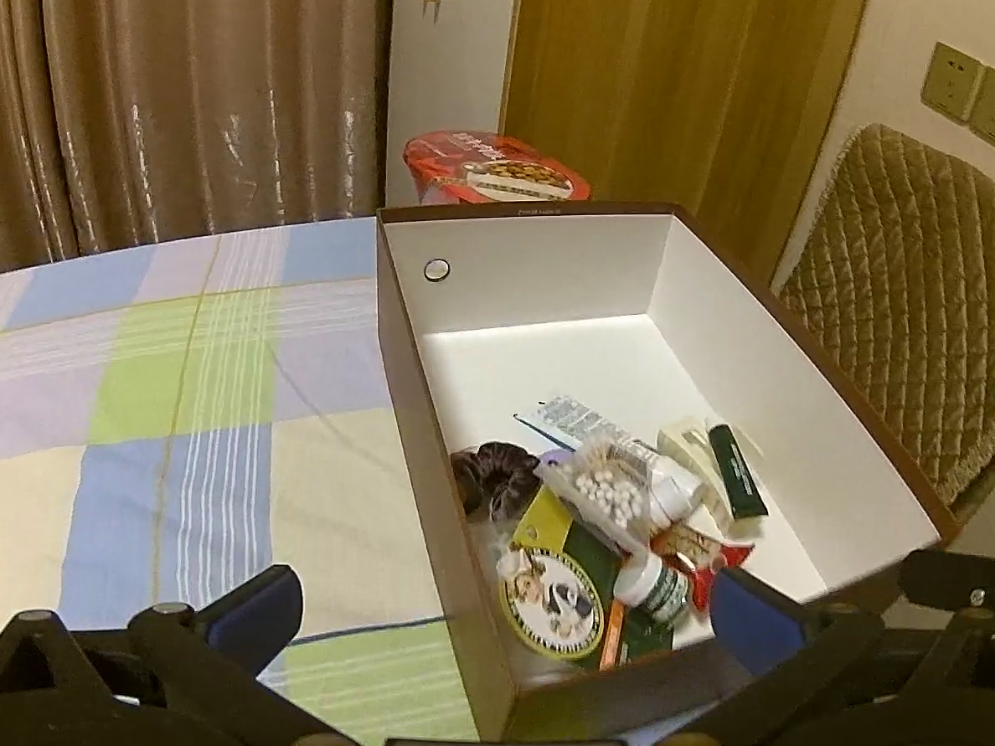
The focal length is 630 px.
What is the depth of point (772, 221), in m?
0.846
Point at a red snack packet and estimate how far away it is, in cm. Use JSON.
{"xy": [457, 167], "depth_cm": 52.3}
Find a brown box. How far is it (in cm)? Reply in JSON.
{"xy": [610, 306], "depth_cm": 51.9}
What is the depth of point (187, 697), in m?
0.067
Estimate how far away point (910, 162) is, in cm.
58.4
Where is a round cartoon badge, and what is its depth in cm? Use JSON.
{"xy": [550, 597], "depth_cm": 29.4}
